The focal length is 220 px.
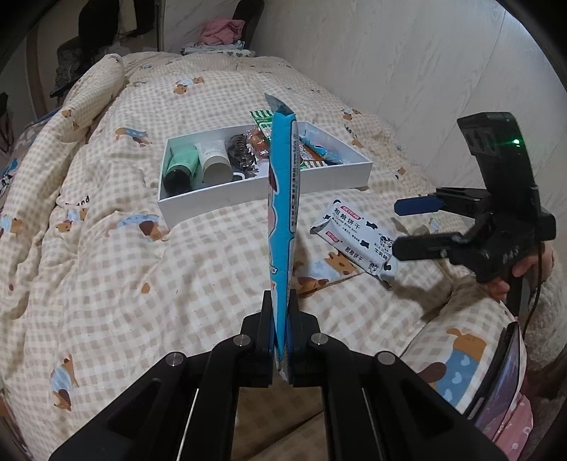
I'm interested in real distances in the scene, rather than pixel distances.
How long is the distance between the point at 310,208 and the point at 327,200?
2.7 centimetres

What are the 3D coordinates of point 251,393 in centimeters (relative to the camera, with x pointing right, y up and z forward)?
(-1.7, -10.1, 12.1)

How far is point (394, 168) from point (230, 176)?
19.97 inches

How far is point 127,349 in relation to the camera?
0.130m

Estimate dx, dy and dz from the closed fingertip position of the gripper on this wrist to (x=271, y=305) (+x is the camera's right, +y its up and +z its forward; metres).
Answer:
(-0.003, 0.005, -0.030)

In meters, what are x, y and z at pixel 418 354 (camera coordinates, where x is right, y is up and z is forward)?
(0.100, -0.080, 0.116)

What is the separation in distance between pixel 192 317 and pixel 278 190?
12.0 cm

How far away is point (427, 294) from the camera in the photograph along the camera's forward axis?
0.179m

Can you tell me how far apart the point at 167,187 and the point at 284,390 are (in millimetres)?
228

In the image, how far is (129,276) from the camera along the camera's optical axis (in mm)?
161

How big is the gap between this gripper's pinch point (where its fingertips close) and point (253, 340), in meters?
0.054

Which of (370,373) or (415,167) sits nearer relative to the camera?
(370,373)

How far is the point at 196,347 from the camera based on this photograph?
0.448ft

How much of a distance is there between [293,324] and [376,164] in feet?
1.278

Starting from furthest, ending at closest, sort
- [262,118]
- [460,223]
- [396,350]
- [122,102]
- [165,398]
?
[460,223]
[122,102]
[262,118]
[396,350]
[165,398]

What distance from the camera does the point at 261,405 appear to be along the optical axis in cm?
11.6

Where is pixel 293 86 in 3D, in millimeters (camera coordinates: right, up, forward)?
(58, 577, 658)

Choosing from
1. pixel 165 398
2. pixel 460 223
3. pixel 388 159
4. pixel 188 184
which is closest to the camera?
pixel 165 398

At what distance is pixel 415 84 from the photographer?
47.4cm

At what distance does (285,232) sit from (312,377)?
56 mm

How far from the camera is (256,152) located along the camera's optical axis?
316 mm

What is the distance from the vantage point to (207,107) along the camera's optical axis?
38.0 centimetres

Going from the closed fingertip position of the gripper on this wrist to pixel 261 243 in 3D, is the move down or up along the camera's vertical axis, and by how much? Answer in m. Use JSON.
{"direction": "up", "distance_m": 0.034}

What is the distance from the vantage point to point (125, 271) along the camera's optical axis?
163 millimetres

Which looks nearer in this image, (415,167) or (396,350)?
(396,350)

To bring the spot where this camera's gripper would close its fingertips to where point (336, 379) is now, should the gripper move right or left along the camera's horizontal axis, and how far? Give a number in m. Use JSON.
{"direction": "right", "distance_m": 0.018}

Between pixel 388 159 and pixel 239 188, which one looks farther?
pixel 388 159
